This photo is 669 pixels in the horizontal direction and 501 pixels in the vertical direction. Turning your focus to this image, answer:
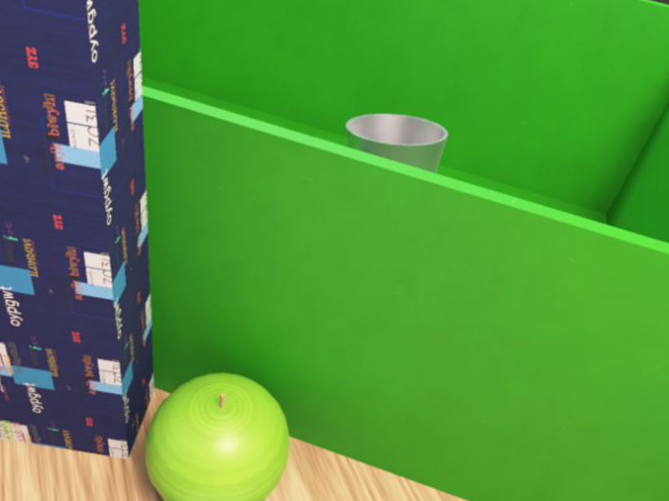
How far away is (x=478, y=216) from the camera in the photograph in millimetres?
274

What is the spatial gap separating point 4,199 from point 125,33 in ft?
0.28

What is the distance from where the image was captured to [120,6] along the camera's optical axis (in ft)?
0.78

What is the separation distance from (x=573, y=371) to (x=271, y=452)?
0.16 metres

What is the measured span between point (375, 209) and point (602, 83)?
1.386ft

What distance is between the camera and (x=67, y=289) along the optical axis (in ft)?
0.96

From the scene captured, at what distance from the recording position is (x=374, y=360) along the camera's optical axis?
349mm

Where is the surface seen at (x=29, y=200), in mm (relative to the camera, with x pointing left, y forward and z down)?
(127, 262, -21)

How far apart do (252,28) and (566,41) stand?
32.2 centimetres

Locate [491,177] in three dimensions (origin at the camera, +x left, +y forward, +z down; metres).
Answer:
(-0.175, 0.698, -0.081)

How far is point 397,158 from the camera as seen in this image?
51.8 centimetres

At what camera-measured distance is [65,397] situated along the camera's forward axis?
350 mm

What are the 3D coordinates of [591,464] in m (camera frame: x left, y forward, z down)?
(-0.143, 0.348, 0.119)

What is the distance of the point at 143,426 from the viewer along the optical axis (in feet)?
1.33

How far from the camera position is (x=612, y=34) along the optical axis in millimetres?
576

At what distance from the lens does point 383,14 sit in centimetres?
62.6
